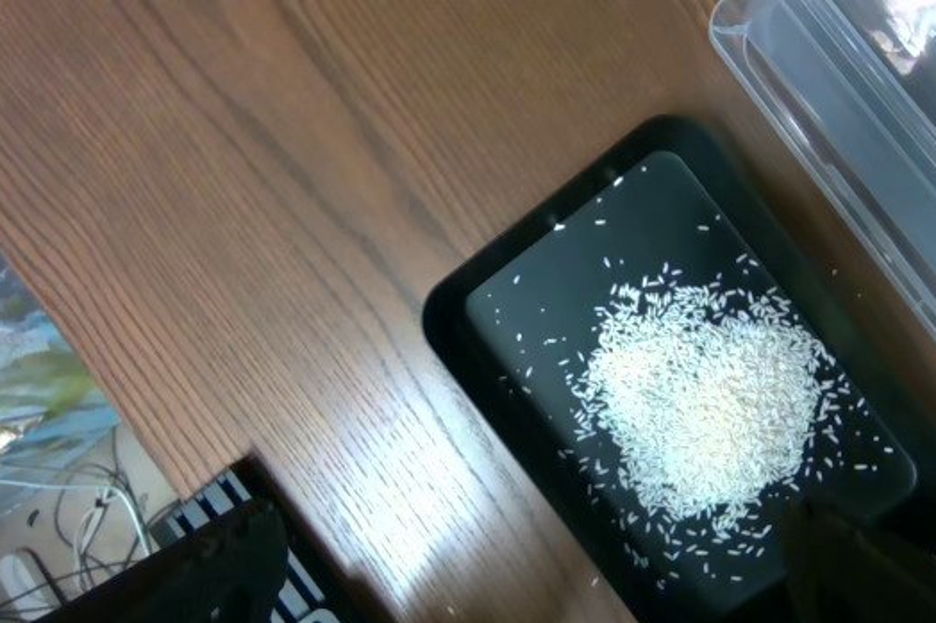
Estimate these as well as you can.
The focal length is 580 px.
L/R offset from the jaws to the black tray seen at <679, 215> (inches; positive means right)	3.5
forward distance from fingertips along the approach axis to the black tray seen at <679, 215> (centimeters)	26.4
